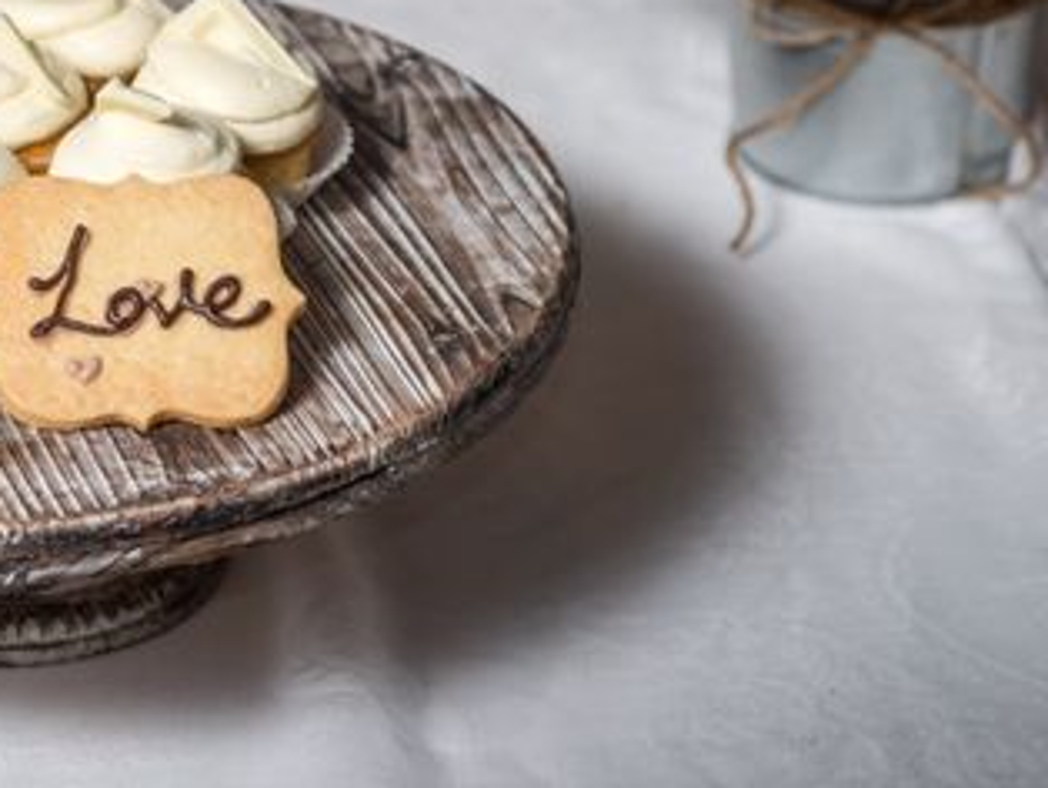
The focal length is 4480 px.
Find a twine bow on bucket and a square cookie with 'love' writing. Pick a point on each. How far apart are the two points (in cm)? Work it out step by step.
Twine bow on bucket: pixel (852, 48), depth ≈ 150.5 cm
Square cookie with 'love' writing: pixel (138, 302), depth ≈ 119.9 cm
Difference in the image plane ≈ 22.7 cm
Depth difference = 150.5 − 119.9 = 30.6 cm
Total distance = √(difference in the image plane² + depth difference²) = √(22.7² + 30.6²) = 38.1 cm
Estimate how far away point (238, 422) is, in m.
1.189
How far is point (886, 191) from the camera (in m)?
1.542
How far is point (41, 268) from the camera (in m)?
1.201
